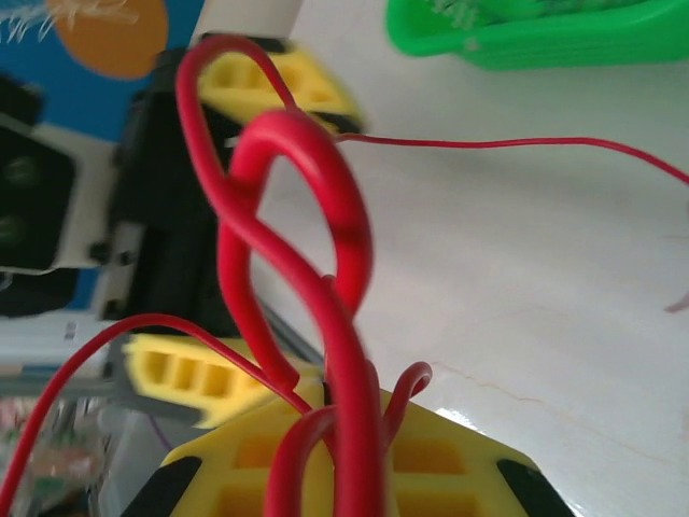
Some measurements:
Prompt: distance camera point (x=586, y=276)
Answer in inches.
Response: 11.4

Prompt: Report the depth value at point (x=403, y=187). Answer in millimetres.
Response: 435

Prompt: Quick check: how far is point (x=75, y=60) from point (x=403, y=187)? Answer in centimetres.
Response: 51.7

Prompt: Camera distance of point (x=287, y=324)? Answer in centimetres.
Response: 52.5

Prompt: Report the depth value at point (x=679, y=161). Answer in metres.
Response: 0.264

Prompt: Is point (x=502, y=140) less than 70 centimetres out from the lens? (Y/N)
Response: Y

